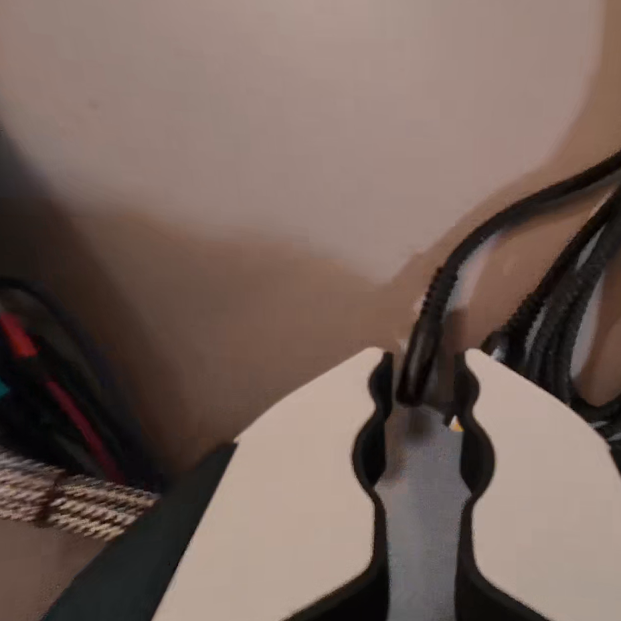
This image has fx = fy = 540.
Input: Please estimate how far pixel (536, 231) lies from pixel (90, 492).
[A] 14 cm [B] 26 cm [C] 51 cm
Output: A
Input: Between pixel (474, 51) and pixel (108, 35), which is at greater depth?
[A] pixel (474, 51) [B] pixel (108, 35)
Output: B
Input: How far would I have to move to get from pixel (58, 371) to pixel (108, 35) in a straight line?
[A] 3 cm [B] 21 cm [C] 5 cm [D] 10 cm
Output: D
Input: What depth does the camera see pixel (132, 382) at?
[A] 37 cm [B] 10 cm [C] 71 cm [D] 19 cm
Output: D
